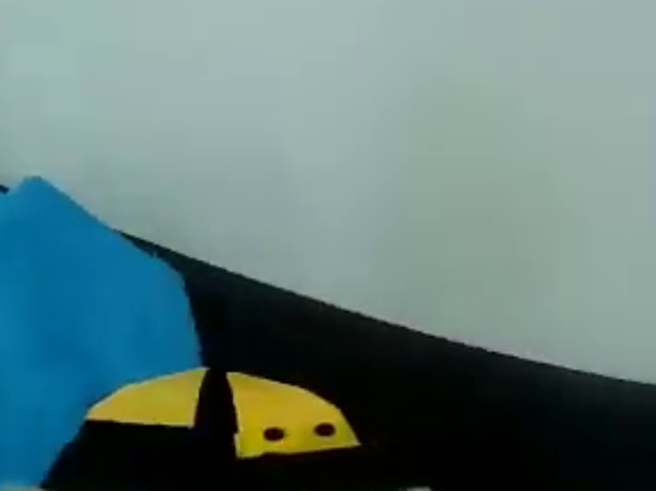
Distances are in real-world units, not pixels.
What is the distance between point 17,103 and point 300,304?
7.66 inches

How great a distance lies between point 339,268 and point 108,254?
97mm

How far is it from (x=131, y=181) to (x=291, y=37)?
0.112m

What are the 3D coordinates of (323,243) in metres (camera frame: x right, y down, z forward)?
(-0.002, -0.001, 0.207)

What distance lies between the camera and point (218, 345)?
0.589ft

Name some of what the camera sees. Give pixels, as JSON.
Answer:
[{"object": "table", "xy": [593, 446]}]

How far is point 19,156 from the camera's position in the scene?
244 mm

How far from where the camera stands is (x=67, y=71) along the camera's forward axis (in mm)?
204

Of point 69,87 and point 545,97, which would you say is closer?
point 545,97

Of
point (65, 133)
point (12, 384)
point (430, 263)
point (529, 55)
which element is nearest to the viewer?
point (12, 384)

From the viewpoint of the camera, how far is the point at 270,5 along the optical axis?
0.163 meters

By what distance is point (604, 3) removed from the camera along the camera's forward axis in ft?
0.428

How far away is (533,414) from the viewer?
0.552ft

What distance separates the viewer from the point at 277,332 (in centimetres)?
19.1

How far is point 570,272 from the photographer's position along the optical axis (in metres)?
0.181

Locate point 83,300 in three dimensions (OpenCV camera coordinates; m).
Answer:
(-0.079, 0.021, 0.145)

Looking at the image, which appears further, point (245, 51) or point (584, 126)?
point (245, 51)

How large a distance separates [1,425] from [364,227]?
151 mm
